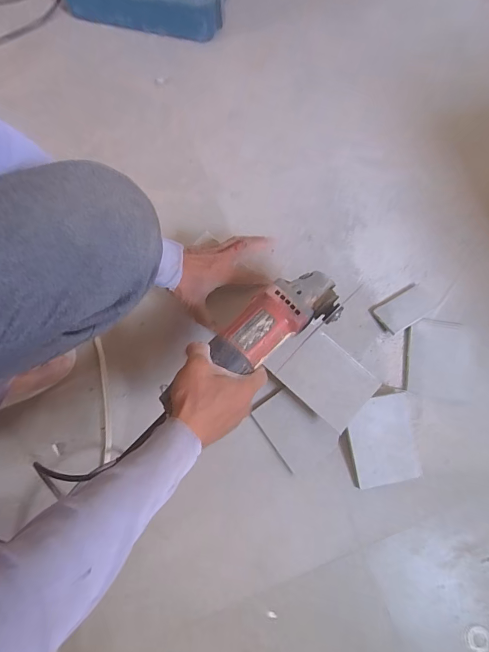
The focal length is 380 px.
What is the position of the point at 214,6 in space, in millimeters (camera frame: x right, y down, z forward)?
(-55, -588, 696)

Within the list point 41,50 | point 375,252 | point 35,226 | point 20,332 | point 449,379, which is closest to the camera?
point 35,226

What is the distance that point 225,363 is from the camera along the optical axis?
40.9cm

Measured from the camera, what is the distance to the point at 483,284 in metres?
0.62

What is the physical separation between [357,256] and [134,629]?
631 mm

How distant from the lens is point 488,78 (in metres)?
0.73

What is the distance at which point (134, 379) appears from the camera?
57.7 centimetres

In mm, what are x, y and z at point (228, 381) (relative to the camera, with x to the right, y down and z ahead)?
(-17, 58, 389)

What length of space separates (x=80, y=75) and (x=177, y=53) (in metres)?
0.19

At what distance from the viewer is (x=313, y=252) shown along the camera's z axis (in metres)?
0.64

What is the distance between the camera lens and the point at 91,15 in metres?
0.74

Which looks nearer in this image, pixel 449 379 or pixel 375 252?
pixel 449 379

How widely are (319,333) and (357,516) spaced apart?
25.8 cm

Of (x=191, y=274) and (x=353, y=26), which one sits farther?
(x=353, y=26)

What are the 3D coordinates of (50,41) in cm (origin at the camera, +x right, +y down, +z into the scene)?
(-37.8, -55.5, 73.8)

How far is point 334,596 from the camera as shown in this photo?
1.620 feet

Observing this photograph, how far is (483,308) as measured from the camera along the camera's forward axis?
23.85 inches

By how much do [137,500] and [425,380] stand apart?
45.6cm

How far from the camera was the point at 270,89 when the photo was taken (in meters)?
0.74

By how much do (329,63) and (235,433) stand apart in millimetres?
728

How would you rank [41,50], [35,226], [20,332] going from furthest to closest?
1. [41,50]
2. [20,332]
3. [35,226]

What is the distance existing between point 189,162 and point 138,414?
44.8cm

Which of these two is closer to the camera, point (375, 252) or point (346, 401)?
point (346, 401)
